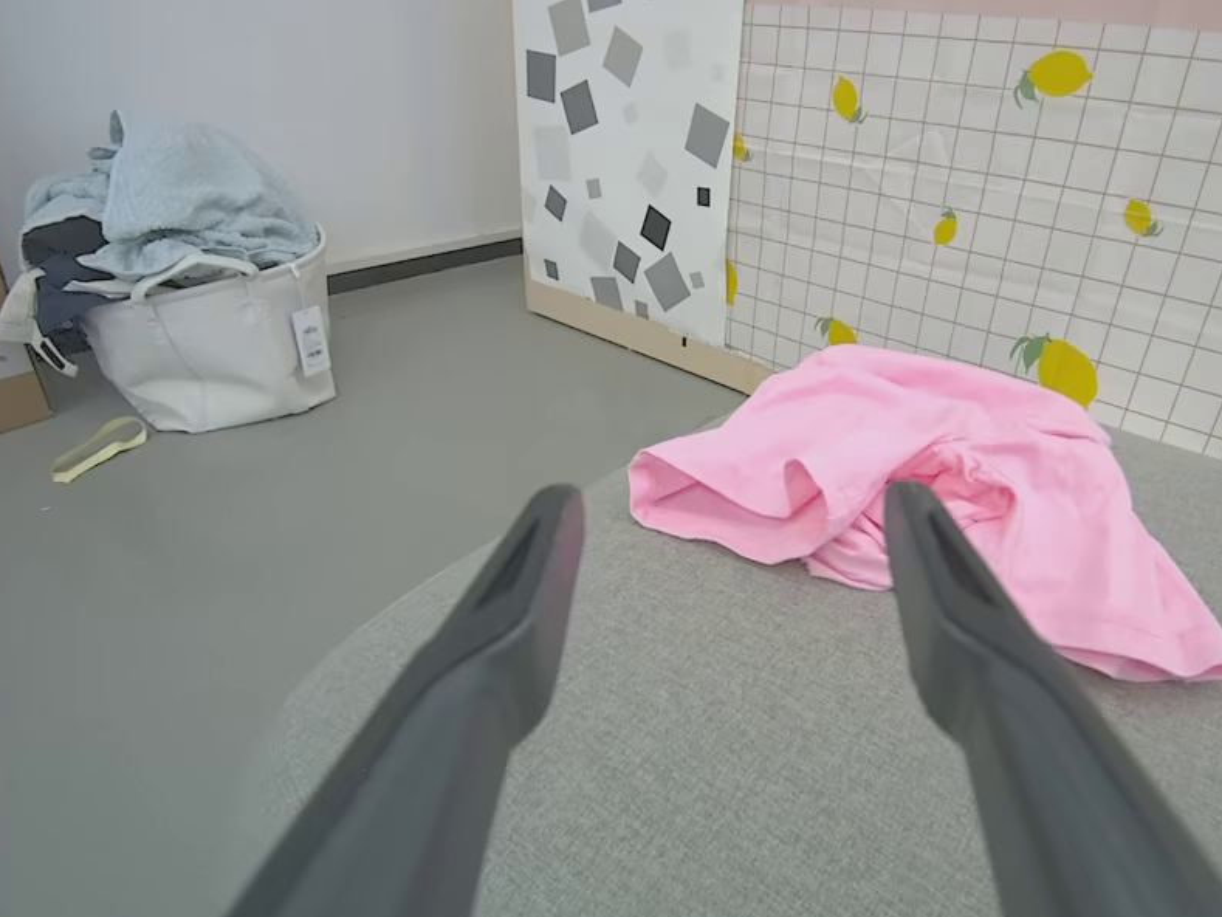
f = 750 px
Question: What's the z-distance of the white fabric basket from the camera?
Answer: About 1166 millimeters

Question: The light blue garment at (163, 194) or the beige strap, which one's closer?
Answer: The light blue garment

